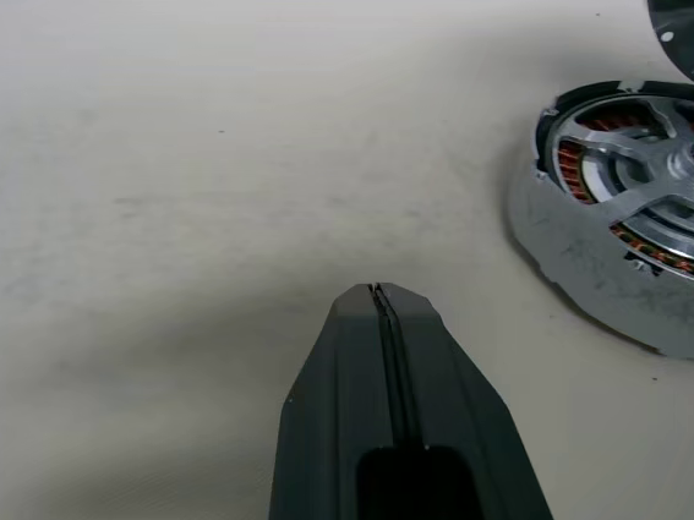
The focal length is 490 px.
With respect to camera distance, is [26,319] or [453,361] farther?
[26,319]

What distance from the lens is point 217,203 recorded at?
15.6 cm

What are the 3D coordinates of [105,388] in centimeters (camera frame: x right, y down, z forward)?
(-5.8, 3.1, 11.4)

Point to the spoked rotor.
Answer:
(634, 147)

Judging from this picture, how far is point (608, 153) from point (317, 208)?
0.294 ft

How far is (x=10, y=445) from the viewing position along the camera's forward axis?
0.104 m

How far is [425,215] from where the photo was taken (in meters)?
0.156

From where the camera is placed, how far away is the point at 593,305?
0.431 feet

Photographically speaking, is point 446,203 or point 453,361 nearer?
point 453,361

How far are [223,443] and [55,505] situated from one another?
0.036 m

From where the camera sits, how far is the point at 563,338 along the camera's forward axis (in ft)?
0.419

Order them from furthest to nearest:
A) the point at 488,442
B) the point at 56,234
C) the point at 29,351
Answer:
1. the point at 56,234
2. the point at 29,351
3. the point at 488,442

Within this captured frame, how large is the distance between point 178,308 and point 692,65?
17.2 cm

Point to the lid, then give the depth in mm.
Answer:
(683, 0), 143 mm

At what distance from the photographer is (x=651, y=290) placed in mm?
120

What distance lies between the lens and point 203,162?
16.8 cm

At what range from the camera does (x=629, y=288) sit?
124 millimetres

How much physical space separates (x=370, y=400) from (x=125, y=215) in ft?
0.386

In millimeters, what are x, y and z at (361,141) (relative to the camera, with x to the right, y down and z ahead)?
(5, -45, 180)
